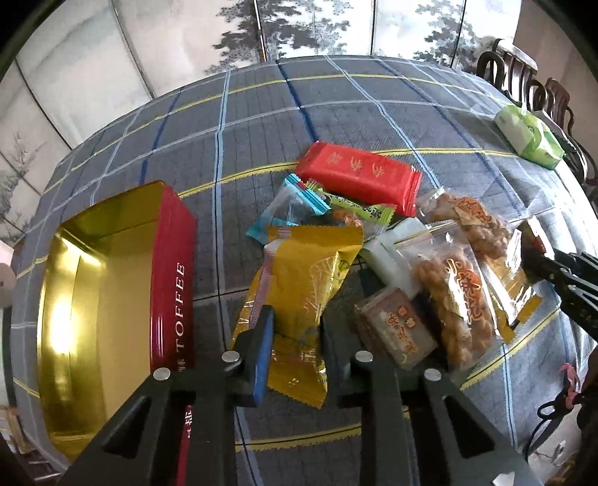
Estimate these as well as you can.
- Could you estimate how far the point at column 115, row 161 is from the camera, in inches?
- 10.0 in.
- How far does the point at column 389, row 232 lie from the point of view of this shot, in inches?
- Somewhere near 5.8 in.
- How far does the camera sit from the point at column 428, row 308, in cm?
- I'd say 12.5 cm.
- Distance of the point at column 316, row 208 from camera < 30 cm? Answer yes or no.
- Yes.
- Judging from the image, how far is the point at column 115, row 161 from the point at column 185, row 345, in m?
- Looks like 0.322 m.
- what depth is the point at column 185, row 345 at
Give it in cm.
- Estimated at 13.0 cm.
